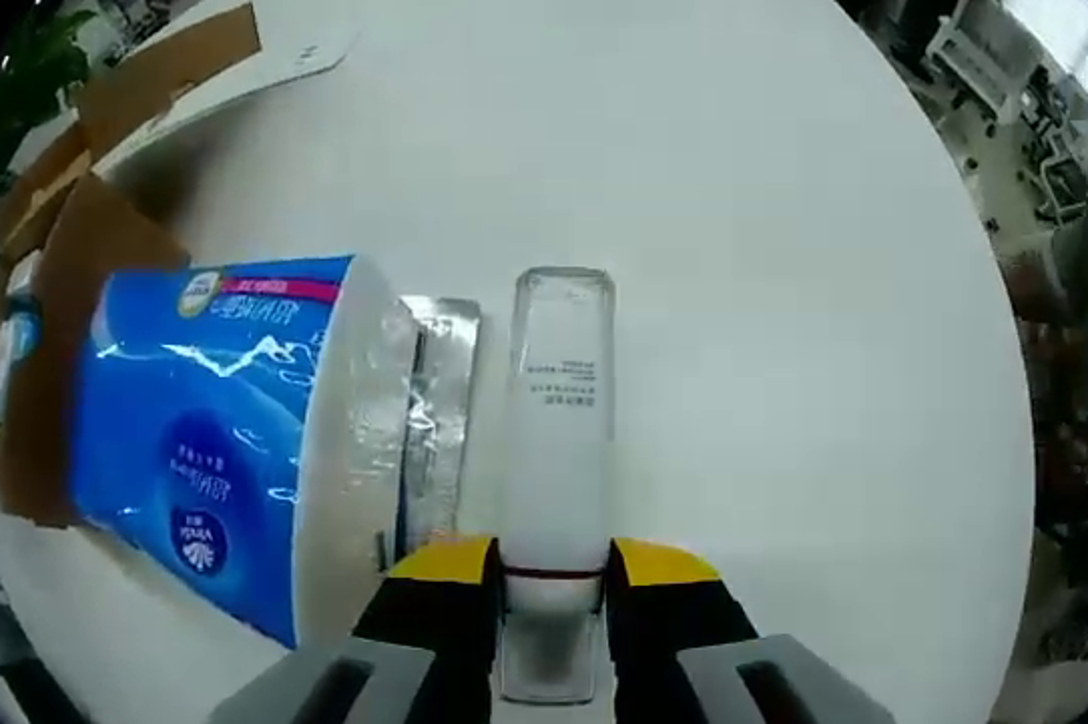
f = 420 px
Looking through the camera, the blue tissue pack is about 7.3 centimeters away.
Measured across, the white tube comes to 2.4 centimeters.
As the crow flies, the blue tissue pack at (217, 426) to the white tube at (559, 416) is 8.0 centimeters.
